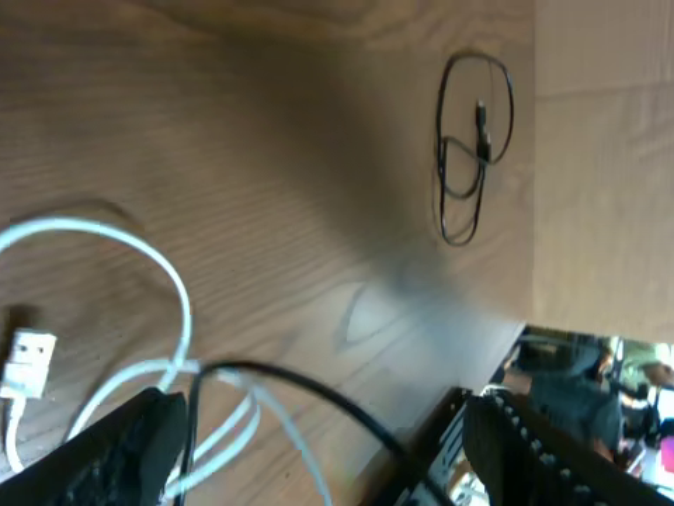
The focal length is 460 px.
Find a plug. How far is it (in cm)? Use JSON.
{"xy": [25, 367], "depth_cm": 17.9}
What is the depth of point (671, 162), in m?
0.664
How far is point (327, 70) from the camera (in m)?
0.313
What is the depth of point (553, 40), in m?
0.700
